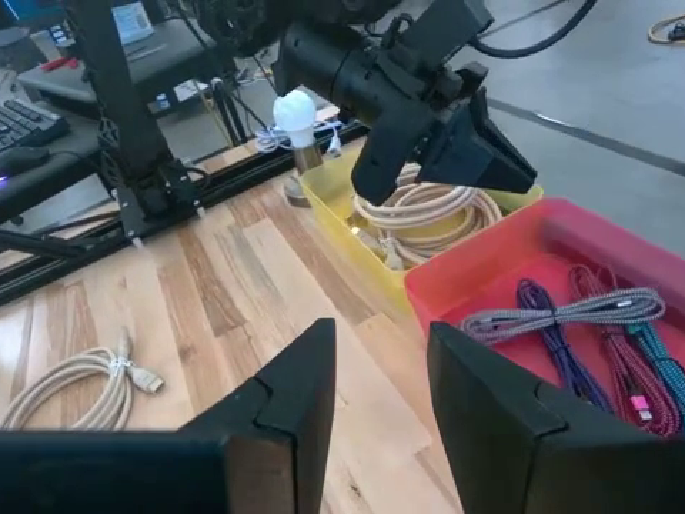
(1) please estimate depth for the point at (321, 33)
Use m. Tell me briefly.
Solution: From the lens, the point at (321, 33) is about 0.32 m away.
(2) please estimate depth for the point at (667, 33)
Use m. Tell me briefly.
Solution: From the lens, the point at (667, 33) is about 2.83 m away.
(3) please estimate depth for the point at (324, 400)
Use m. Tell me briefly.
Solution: From the lens, the point at (324, 400) is about 0.08 m away.
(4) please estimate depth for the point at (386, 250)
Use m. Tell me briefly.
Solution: From the lens, the point at (386, 250) is about 0.51 m away.
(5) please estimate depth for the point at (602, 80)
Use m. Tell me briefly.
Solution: From the lens, the point at (602, 80) is about 2.57 m away.
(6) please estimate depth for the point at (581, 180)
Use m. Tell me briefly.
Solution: From the lens, the point at (581, 180) is about 1.95 m away.
